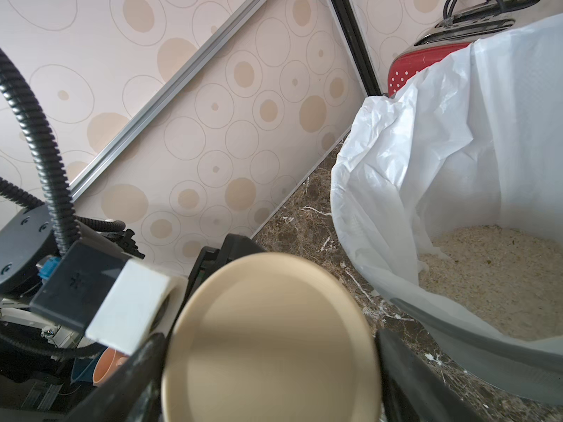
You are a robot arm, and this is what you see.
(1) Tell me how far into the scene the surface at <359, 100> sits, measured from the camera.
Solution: 83.8 cm
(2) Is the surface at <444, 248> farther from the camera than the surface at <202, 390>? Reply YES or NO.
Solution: YES
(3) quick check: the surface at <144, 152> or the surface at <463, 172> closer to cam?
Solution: the surface at <463, 172>
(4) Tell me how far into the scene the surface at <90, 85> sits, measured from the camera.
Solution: 48.6 cm
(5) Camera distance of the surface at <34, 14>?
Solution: 41.5 cm
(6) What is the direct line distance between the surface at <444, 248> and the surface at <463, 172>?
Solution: 14.0 cm
